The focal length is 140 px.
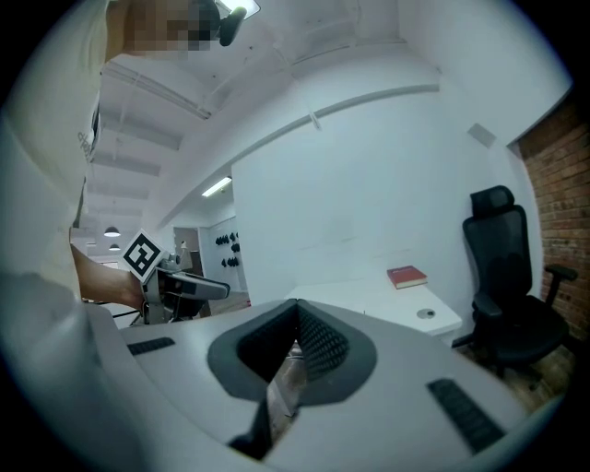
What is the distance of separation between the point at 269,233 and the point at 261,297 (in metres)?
0.612

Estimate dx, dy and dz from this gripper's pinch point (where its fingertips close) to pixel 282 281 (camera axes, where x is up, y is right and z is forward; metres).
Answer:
(-0.346, -0.103, 1.033)

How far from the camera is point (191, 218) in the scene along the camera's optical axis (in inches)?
151.76

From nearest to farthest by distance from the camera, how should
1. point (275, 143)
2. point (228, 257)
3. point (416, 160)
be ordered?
point (416, 160) → point (275, 143) → point (228, 257)

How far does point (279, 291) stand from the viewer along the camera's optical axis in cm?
115.1

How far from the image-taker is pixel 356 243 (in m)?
0.906

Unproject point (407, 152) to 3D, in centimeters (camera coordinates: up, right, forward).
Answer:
(57.6, 78.4, 74.5)

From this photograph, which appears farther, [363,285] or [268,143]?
[268,143]

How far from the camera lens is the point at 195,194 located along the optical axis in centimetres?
184.7

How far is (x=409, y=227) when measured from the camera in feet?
2.492

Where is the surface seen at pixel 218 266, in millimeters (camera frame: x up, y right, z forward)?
(-1057, -2483, 4141)

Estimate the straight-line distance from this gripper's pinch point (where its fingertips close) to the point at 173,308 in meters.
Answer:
0.237

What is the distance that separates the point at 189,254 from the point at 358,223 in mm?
2296

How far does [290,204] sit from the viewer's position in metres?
1.111

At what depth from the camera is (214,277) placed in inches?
167.50

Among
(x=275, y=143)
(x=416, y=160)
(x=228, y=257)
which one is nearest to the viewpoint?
(x=416, y=160)

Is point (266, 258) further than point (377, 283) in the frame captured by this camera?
Yes

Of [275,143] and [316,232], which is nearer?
[316,232]

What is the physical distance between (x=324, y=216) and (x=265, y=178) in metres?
0.660

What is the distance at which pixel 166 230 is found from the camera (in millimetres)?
3166

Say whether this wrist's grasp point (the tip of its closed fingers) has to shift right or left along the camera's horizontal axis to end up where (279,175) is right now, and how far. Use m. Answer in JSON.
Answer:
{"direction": "left", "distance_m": 0.130}

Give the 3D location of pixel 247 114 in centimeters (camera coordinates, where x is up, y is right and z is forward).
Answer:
(141.6, -56.9, 130.7)

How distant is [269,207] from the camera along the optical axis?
1.194 meters

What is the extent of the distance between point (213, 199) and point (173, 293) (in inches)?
178.47

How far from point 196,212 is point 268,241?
421.4 centimetres

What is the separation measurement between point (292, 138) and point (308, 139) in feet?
0.515

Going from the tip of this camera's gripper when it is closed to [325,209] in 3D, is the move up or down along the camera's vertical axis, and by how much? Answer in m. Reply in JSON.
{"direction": "up", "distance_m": 0.232}
